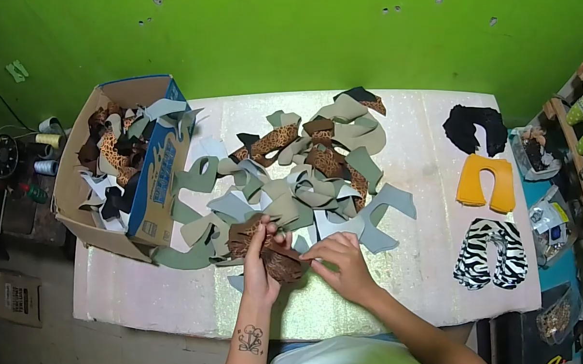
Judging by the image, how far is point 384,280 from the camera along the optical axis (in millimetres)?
569

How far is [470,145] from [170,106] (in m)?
0.697

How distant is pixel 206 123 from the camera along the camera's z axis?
743mm

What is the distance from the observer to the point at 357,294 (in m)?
0.414

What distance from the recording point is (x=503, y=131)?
0.604 meters

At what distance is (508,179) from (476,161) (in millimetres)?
96

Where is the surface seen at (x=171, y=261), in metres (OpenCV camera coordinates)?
(-0.274, 0.180, 0.621)

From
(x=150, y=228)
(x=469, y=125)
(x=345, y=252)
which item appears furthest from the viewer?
(x=469, y=125)

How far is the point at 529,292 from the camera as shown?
0.487 metres

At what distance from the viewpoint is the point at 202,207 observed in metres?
0.651

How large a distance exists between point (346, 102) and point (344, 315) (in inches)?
19.41

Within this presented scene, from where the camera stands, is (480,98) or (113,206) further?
(480,98)

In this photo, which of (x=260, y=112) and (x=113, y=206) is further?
(x=260, y=112)

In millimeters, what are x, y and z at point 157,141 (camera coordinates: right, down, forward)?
(-276, -79, 562)

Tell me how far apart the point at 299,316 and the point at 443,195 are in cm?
41.4

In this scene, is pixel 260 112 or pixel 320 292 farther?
pixel 260 112

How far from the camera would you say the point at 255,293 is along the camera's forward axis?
0.401m

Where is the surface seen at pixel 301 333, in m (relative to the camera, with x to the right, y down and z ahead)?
(0.014, 0.304, 0.544)

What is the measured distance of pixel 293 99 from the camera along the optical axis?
2.412 ft

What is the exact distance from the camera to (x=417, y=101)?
70.4 centimetres

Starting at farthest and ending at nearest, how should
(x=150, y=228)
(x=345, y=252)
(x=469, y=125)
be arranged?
(x=469, y=125), (x=150, y=228), (x=345, y=252)

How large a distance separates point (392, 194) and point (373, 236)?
0.105 m

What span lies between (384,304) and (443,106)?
0.552 m
